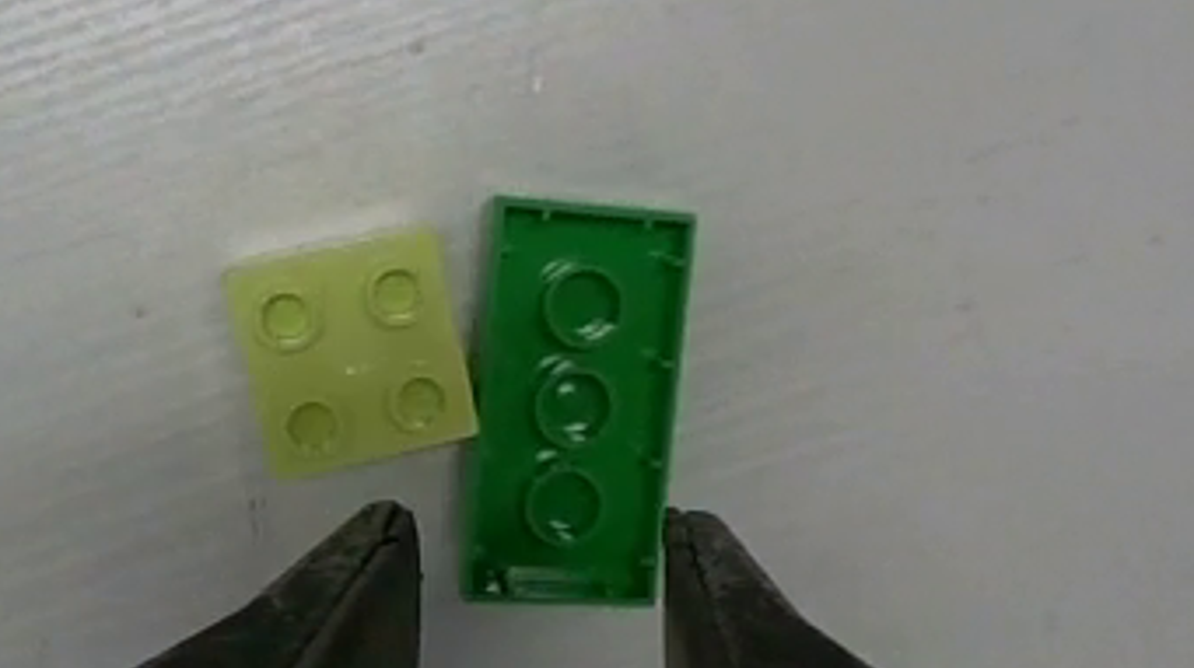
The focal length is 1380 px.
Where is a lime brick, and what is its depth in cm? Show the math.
Location: (344, 330)
Endpoints: (328, 248), (373, 460)
Apparent size = √((373 - 328)² + (460 - 248)²) = 217 px
Physical size ≈ 3.2 cm
Distance = focal length × physical size / apparent size = 1380 × 3.2 / 217 = 20.4 cm
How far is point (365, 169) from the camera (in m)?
0.214
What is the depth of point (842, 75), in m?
0.228
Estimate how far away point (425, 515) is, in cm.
22.5
